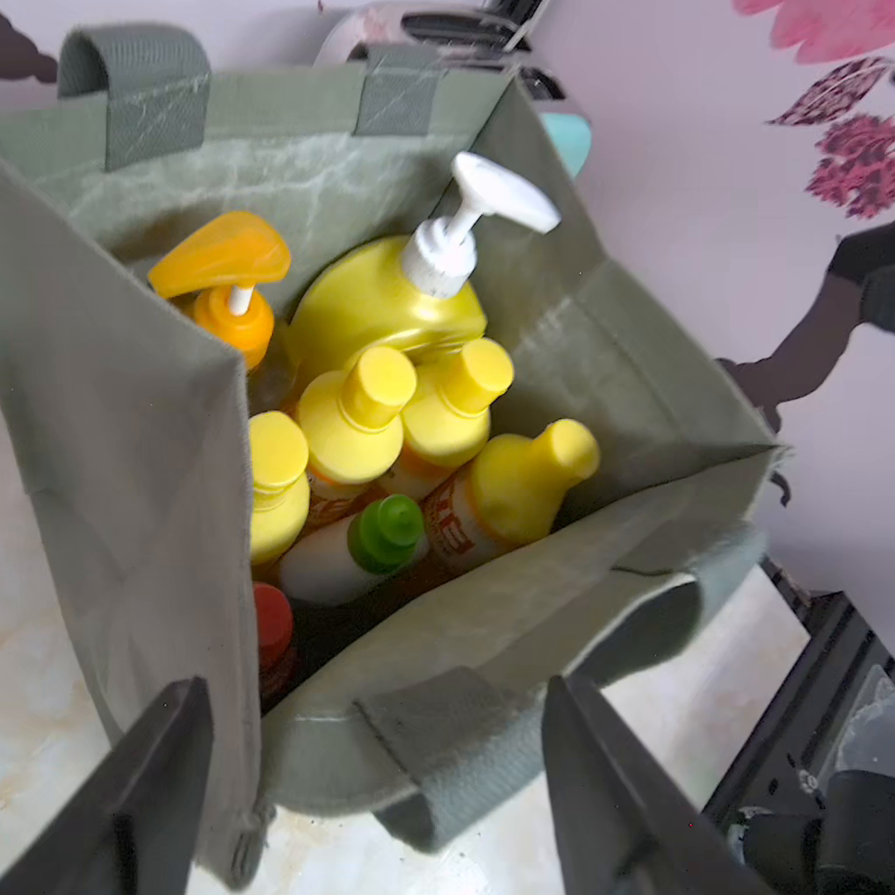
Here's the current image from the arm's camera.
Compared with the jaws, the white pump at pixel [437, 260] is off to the right.
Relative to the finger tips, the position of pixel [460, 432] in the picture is higher.
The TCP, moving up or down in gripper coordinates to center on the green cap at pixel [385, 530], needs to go 4 in down.
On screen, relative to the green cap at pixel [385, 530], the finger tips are lower.
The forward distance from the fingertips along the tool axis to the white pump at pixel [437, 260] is 9 in.
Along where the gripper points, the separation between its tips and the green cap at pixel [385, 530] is 6 in.
